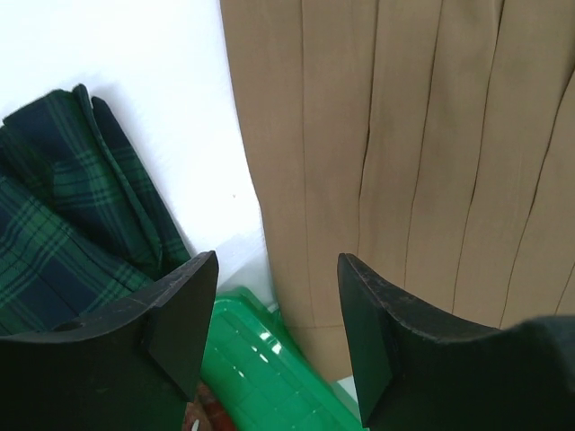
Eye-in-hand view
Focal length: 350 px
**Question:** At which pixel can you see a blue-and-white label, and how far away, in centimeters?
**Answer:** Not found

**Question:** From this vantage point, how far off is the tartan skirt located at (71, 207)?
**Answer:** About 26.6 centimetres

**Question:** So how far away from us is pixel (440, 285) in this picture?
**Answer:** About 29.3 centimetres

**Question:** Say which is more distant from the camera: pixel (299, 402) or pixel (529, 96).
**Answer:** Pixel (299, 402)

